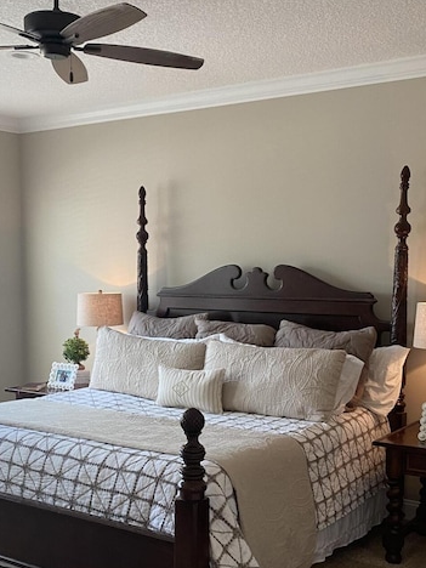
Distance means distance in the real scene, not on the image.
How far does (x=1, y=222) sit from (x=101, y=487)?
345 cm

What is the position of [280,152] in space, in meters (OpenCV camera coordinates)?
(0.42, -0.81, 4.98)

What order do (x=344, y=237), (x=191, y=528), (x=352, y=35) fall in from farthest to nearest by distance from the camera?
(x=344, y=237), (x=352, y=35), (x=191, y=528)

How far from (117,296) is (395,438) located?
7.47 feet

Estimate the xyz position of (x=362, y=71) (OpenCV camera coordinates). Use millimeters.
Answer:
(845, -1208, 4660)

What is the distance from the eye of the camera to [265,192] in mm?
5044

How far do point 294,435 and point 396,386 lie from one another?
0.96 m

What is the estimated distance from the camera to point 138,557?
9.67 ft

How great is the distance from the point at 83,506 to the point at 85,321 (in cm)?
231

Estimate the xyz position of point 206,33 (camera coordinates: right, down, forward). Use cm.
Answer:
(-4, -121, 392)

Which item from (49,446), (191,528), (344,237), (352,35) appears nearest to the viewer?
(191,528)

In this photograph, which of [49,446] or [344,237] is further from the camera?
[344,237]

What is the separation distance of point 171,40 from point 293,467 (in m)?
2.20

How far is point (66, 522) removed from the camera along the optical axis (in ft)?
10.4

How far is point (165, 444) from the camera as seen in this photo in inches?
131

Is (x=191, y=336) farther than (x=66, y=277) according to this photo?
No

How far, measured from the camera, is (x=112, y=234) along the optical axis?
5.75 meters

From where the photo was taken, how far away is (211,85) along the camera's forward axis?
16.6ft

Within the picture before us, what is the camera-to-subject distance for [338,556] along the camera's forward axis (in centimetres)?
394

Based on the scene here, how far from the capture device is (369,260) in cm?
468

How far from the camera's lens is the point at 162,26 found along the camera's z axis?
380cm

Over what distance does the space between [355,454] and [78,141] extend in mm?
3263

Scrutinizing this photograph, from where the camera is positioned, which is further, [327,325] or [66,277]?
[66,277]
